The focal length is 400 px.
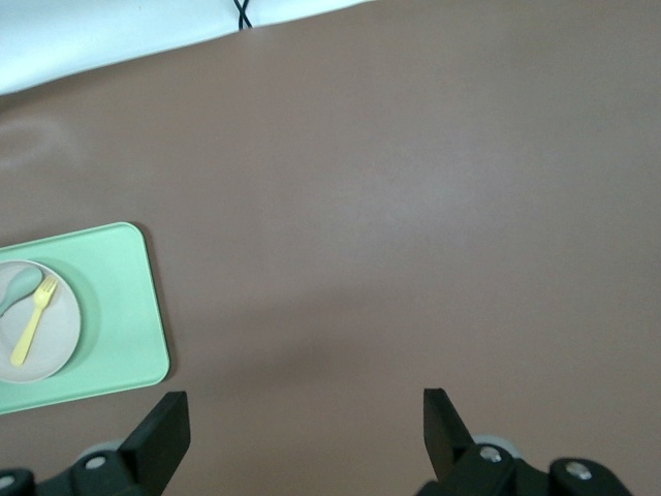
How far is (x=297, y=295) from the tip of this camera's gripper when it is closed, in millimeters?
469

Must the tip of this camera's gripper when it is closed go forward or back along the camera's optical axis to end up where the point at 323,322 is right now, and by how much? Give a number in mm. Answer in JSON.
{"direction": "forward", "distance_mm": 466}

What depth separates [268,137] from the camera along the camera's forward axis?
62.7 cm

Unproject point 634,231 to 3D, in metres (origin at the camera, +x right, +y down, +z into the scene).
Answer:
(0.453, -0.027, 0.595)

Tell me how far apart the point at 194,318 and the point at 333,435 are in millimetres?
290

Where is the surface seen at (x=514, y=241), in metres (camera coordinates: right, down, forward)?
(0.277, -0.013, 0.607)

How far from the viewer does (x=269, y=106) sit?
62.5 cm

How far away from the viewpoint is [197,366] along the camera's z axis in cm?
64.5

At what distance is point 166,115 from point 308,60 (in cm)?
24.2

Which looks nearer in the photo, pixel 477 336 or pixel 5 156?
pixel 477 336

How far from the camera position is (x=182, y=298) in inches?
25.33

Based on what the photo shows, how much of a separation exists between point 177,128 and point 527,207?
56.0cm

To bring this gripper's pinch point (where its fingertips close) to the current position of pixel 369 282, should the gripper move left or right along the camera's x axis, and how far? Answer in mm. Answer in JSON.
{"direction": "right", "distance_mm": 67}

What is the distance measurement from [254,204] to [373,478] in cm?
47.5

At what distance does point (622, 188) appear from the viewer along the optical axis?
594mm

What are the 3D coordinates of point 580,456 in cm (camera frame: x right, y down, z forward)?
(38.1, 31.7, 60.8)

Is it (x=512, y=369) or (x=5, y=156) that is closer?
(x=512, y=369)

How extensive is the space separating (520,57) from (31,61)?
0.78 meters

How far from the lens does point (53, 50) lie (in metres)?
0.65

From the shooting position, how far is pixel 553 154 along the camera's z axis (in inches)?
23.59

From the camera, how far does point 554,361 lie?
0.61 meters

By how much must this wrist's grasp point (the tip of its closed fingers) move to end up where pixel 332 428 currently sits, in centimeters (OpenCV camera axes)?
(0.9, 22.4, 46.9)

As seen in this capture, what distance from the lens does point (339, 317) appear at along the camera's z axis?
2.059 feet

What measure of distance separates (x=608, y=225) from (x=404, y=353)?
36.4 centimetres
